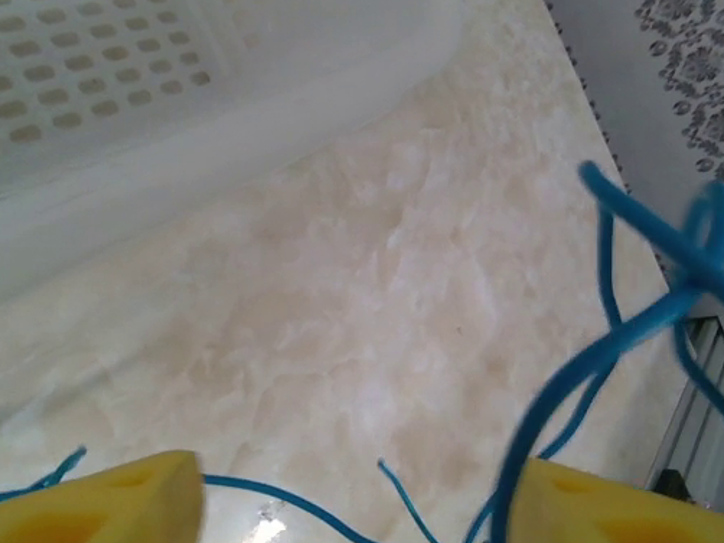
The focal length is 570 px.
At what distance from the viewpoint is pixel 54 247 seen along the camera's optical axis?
104 mm

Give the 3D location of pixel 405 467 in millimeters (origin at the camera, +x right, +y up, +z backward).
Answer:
(22, -99, -288)

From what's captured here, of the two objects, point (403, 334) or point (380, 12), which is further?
point (403, 334)

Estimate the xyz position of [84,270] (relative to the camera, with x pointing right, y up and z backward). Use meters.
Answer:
(-0.103, 0.000, -0.206)

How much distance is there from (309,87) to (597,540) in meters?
0.13

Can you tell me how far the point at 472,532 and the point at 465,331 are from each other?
11.1 cm

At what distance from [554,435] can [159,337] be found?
272 mm

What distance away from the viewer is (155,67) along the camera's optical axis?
0.23 metres

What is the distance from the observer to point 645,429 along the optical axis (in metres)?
0.46

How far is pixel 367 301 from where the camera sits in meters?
0.29

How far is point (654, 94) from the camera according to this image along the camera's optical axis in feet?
1.78

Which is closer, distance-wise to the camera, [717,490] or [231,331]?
[231,331]

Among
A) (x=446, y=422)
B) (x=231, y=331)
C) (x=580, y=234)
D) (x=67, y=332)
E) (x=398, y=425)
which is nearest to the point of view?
(x=67, y=332)

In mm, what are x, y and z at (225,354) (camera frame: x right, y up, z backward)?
(-57, -35, -236)

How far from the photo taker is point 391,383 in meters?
0.29

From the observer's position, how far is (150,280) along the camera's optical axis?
8.72 inches

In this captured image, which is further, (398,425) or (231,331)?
(398,425)

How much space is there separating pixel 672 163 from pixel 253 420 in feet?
1.66

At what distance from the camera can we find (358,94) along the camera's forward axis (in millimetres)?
165

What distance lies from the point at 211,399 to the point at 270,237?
7.8 centimetres

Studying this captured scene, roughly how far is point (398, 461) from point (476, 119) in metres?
0.23

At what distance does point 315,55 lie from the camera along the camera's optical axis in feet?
0.77

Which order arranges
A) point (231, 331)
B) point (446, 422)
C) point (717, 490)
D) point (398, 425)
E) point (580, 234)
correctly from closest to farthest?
point (231, 331) → point (398, 425) → point (446, 422) → point (580, 234) → point (717, 490)
